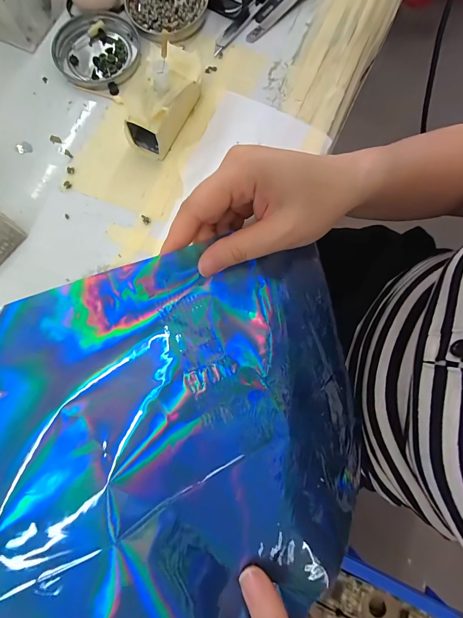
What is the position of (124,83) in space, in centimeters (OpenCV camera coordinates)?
(-10.0, -21.0, 25.5)

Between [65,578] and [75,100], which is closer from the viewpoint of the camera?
[65,578]

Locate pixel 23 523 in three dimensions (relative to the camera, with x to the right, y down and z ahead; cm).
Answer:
(-10.7, 10.9, 14.4)

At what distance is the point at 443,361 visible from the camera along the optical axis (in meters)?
0.211

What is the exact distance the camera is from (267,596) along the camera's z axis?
17.8cm

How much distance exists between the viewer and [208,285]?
0.641 feet

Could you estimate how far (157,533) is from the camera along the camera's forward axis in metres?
0.162

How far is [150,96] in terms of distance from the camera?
21.8cm

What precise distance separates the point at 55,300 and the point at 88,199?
4.79 inches

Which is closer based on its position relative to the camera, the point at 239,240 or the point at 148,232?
the point at 239,240

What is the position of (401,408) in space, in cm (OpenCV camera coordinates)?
(15.8, 9.3, 29.2)

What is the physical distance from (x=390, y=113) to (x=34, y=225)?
5.642ft

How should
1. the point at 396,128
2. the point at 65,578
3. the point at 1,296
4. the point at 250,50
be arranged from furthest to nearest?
the point at 396,128 → the point at 250,50 → the point at 1,296 → the point at 65,578

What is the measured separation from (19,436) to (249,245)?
0.170 meters

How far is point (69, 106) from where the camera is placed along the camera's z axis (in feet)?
0.819

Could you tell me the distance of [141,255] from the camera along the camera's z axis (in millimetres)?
230

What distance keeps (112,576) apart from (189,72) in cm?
33.7

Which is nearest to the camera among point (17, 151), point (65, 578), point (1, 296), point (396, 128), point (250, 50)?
point (65, 578)

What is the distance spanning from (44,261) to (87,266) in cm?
3.6

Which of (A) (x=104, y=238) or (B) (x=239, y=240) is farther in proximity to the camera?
(A) (x=104, y=238)

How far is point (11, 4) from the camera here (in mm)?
224

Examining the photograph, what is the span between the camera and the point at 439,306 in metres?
0.229

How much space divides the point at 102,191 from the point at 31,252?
0.256 ft
